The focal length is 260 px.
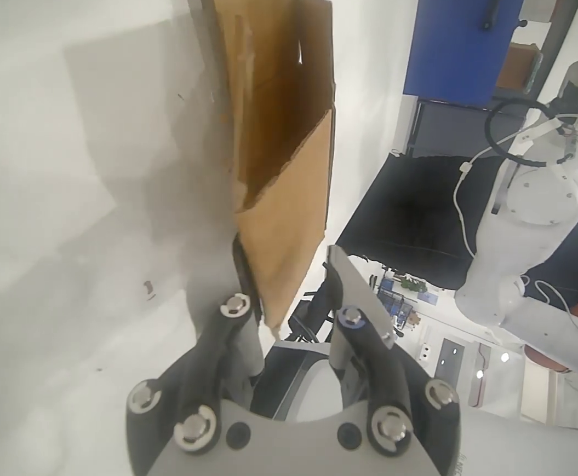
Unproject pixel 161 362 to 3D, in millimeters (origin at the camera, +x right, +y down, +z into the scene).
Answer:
(-77, 75, 153)

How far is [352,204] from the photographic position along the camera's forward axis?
42.3 centimetres

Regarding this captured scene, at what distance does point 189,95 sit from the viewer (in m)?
0.12

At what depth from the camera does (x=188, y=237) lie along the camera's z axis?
143mm

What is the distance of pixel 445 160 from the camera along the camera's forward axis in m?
0.83

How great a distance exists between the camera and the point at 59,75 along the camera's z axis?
0.255 feet

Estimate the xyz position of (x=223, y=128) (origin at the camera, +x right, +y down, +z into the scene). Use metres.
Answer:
(-0.034, -0.057, 0.141)

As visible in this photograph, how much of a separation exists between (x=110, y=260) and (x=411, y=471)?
123 mm

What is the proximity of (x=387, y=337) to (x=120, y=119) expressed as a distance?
0.398 feet

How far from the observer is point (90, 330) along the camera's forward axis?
0.11m

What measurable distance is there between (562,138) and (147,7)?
0.37 meters

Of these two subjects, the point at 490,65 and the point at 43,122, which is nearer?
the point at 43,122

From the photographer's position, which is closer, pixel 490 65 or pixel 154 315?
pixel 154 315

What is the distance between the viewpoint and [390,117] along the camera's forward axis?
45.3cm

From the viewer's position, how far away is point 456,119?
3.67 metres

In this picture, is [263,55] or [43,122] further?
[263,55]

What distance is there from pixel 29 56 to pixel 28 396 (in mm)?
118

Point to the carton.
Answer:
(286,184)
